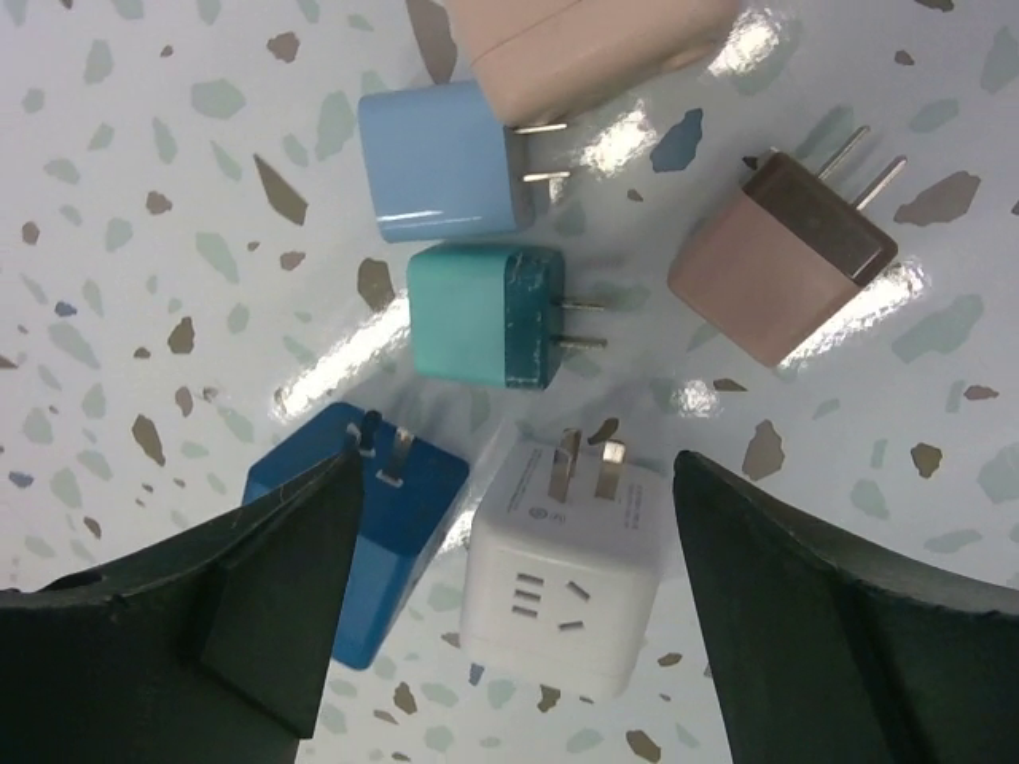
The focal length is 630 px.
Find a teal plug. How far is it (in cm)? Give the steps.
Position in the image: (478, 314)
Opposite edges: (506, 244), (506, 387)
Size in pixels = 387 - 244 = 143 px
Real size ≈ 4.3 cm
Depth = focal length · real size / size in pixels = 630 · 4.3 / 143 = 18.9 cm
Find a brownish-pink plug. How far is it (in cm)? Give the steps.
Position in the image: (780, 263)
Opposite edges: (745, 183), (859, 292)
Size in pixels = √((859 - 745)² + (292 - 183)²) = 158 px
Real size ≈ 4.0 cm
Depth = focal length · real size / size in pixels = 630 · 4.0 / 158 = 15.9 cm
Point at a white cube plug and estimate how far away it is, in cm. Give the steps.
Position in the image: (566, 557)
Opposite edges: (472, 539), (656, 591)
Size in pixels = √((656 - 472)² + (591 - 539)²) = 191 px
Real size ≈ 5.4 cm
Depth = focal length · real size / size in pixels = 630 · 5.4 / 191 = 17.8 cm
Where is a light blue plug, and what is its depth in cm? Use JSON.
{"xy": [438, 159], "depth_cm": 17.2}
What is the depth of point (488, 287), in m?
0.180
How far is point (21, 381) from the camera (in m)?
0.282
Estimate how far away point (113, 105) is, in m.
0.218
